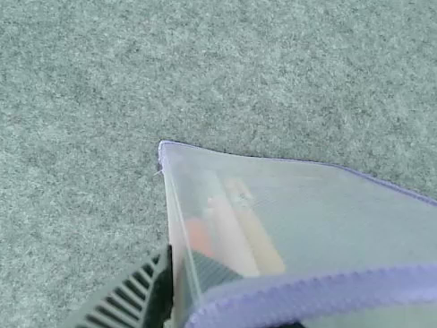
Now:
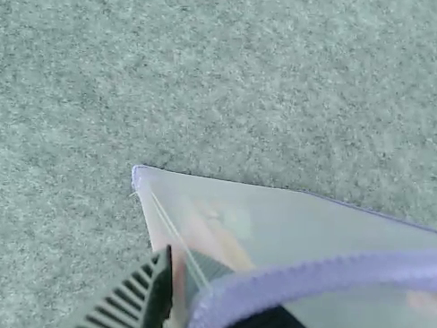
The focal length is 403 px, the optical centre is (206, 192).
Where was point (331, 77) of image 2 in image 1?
[335, 42]
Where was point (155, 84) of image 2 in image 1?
[149, 69]
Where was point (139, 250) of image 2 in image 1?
[149, 243]
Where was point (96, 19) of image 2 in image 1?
[81, 7]
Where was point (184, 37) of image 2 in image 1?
[176, 16]
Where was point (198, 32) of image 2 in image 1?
[189, 9]
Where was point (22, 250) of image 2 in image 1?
[31, 253]
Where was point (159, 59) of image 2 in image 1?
[151, 42]
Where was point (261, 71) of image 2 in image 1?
[259, 44]
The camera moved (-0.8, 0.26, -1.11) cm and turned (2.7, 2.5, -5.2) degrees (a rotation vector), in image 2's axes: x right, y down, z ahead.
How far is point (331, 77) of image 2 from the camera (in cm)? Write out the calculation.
In image 1: (335, 42)
Lens distortion: small
Corrected for the turn = (335, 42) rotated by (-2.7, -2.5, 5.2) degrees = (326, 76)
Disparity in x = 326 − 331 = -5 px, too small to triangulate
Depth by eye ≈ 34.5 cm
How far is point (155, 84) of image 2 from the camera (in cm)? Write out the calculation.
In image 1: (149, 69)
Lens distortion: small
Corrected for the turn = (149, 69) rotated by (-2.7, -2.5, 5.2) degrees = (142, 83)
Disparity in x = 142 − 155 = -13 px
Pixels from centre = 142 − 206 = -64 px
Depth = (focal length × move right − pixels from centre × move ahead) ÷ disparity = (403 × (-0.8) − (-64) × (-1.11)) ÷ (-13) = (-322.4 − 71.04) ÷ (-13) = -393.44 ÷ (-13) = 30.3 cm
